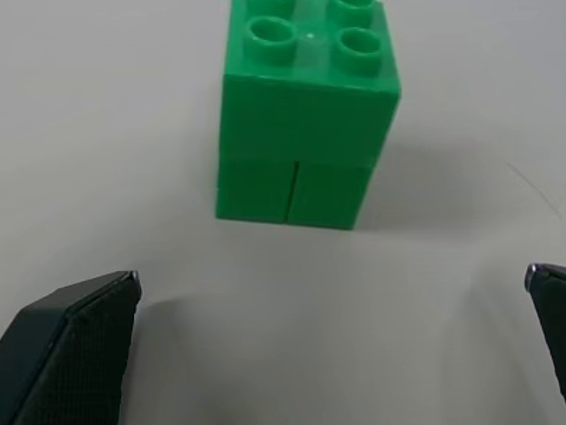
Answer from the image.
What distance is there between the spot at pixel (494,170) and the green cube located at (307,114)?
6.5 cm
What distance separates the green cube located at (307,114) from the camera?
10.3 cm
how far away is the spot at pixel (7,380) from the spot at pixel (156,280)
5.1 cm
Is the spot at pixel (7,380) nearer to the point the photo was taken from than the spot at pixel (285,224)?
yes
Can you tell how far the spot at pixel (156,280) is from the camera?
11.2 cm
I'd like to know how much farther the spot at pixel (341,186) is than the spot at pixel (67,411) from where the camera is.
4.9 cm
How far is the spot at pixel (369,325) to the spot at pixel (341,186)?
2.9 cm
